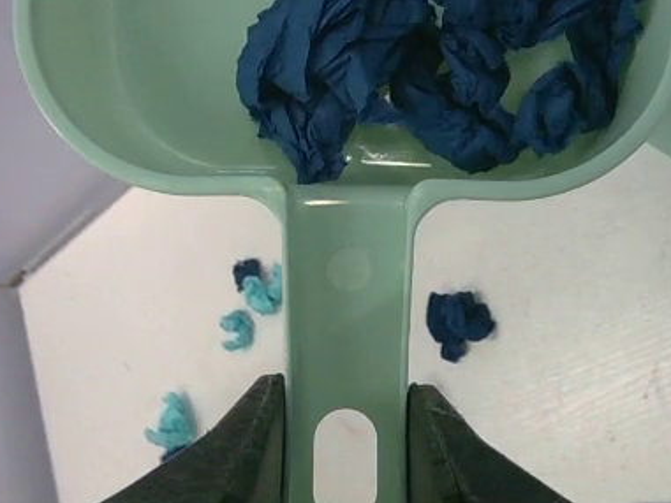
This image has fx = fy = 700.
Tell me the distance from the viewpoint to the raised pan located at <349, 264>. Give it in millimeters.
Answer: 136
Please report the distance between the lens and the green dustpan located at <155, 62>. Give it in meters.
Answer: 0.170
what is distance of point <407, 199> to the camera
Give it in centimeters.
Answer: 13.5
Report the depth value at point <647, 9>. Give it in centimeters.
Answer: 14.7
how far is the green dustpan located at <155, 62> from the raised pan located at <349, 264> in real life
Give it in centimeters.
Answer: 7.4
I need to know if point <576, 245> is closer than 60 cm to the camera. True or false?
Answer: true
